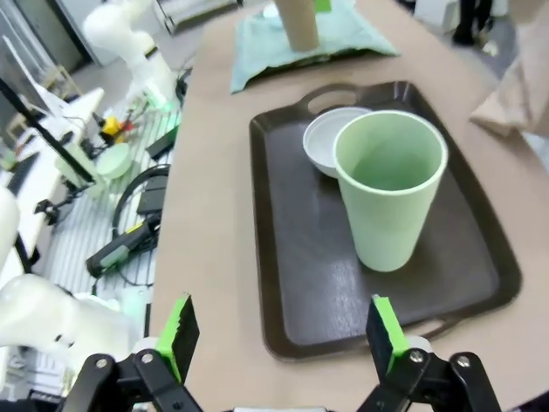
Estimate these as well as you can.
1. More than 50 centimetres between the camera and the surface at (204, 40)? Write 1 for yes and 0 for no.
1
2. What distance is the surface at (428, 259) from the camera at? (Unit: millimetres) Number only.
322
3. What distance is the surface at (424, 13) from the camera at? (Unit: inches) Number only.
81.4
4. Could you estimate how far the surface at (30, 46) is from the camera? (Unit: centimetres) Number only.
265.2
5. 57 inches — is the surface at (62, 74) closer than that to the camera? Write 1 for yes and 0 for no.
0
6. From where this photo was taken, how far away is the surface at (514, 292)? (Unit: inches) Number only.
9.9
